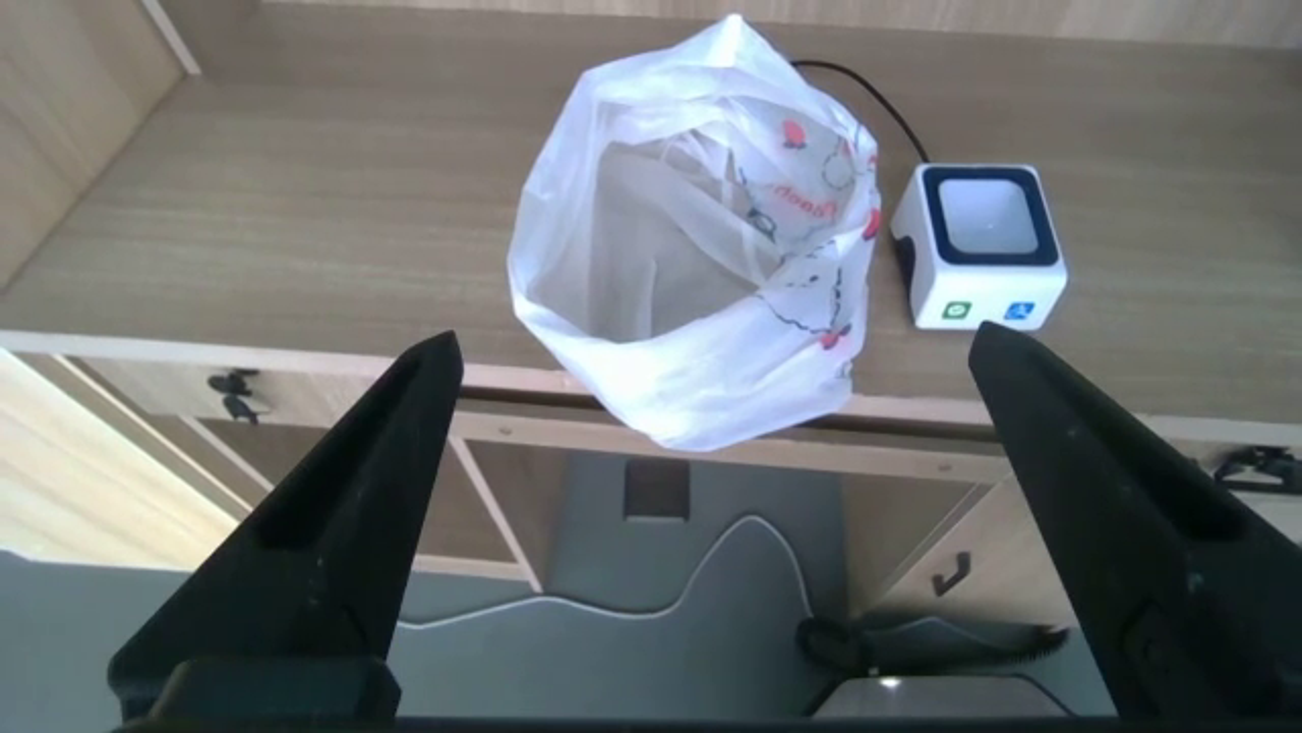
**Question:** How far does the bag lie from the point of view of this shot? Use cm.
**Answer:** 53.8

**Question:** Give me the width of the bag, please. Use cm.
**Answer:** 27.3

